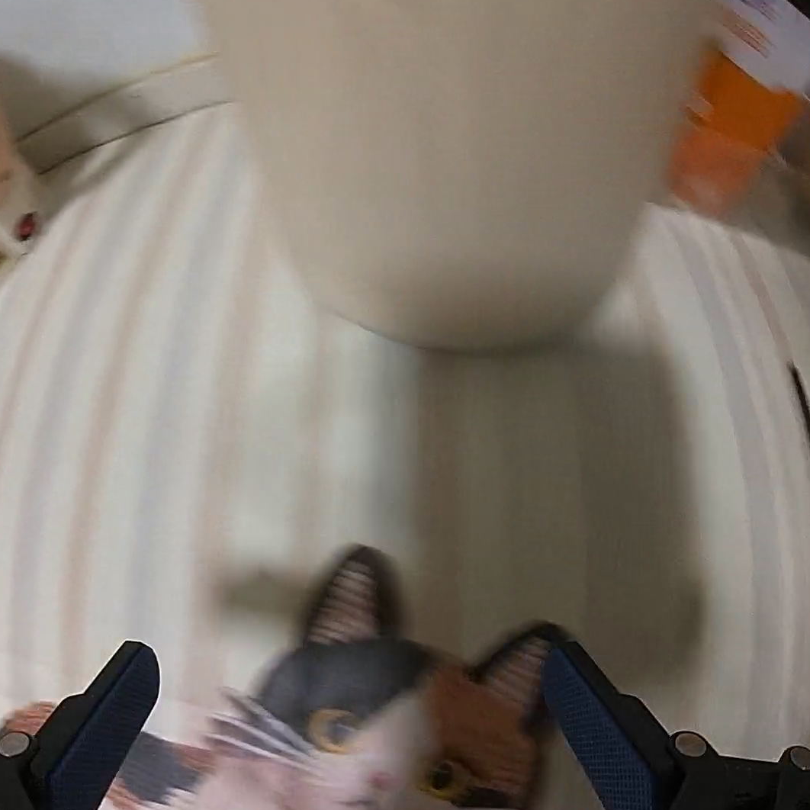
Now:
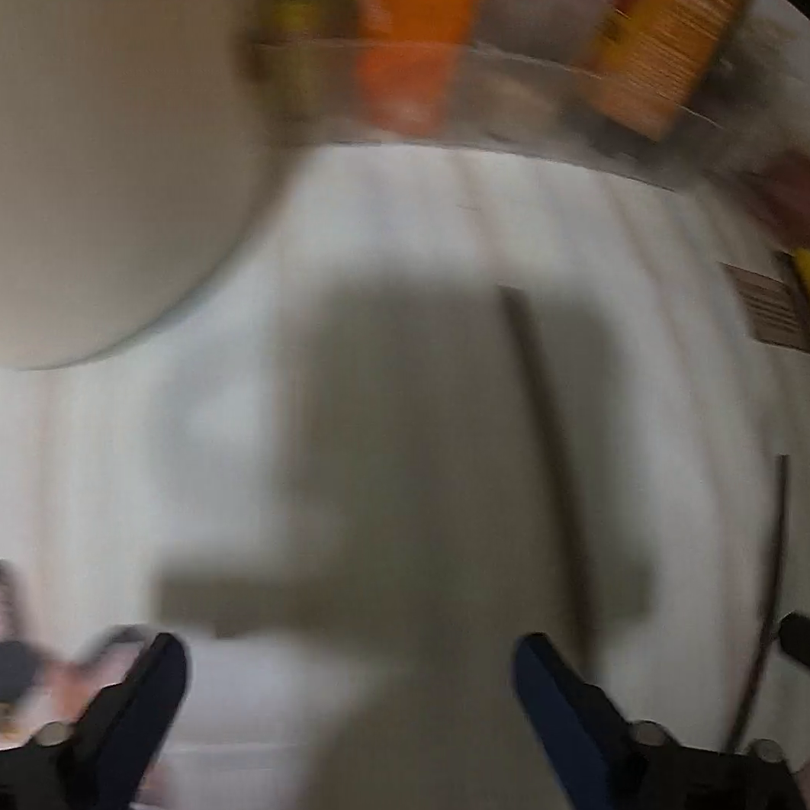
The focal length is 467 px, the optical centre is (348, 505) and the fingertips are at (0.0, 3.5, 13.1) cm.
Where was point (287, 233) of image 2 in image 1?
[645, 284]
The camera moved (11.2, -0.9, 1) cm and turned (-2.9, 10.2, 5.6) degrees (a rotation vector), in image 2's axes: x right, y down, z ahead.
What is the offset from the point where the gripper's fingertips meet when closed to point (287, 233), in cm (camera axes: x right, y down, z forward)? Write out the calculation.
Match in image 1: (645, 284)
Lens distortion: too large to triangulate
Depth ≈ 16.1 cm
Right of the camera ≈ -2.4 cm
Down from the camera ≈ -10.7 cm
From the fingertips = (right, down, depth) − fingertips = (-2.4, -10.7, 16.1) − (0.0, 3.5, 13.1) = (-2.4, -14.2, 3.0) cm
Would closing now pinch that exact spot? no
